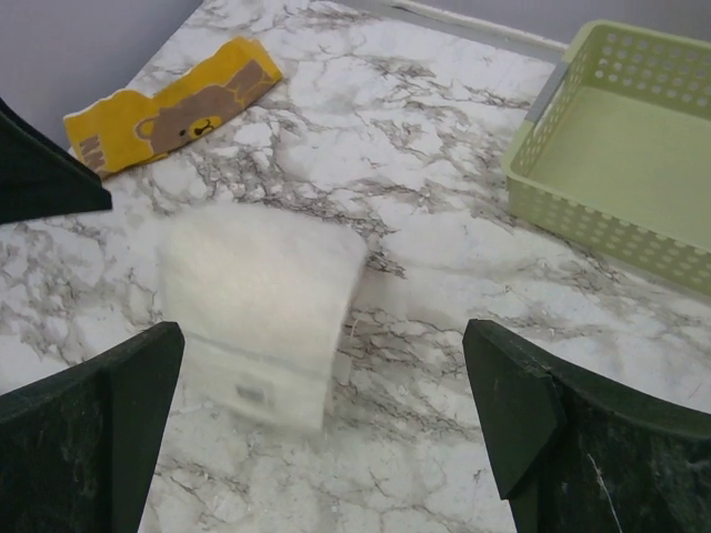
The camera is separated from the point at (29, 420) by 8 cm.
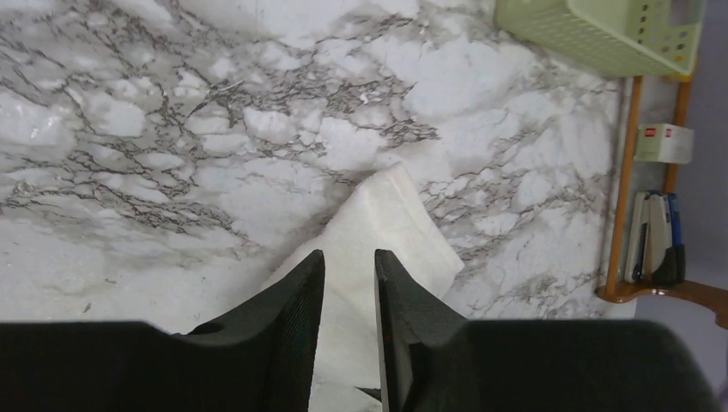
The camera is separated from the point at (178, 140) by 24 cm.
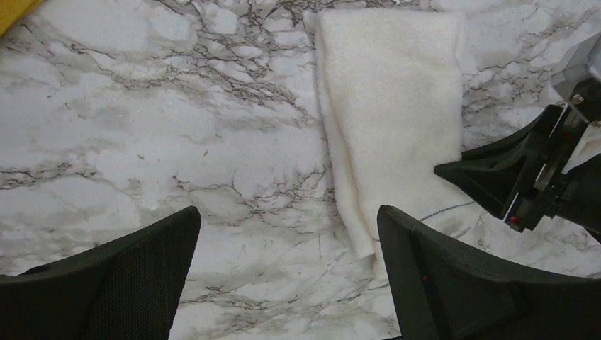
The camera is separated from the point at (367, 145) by 31 cm.
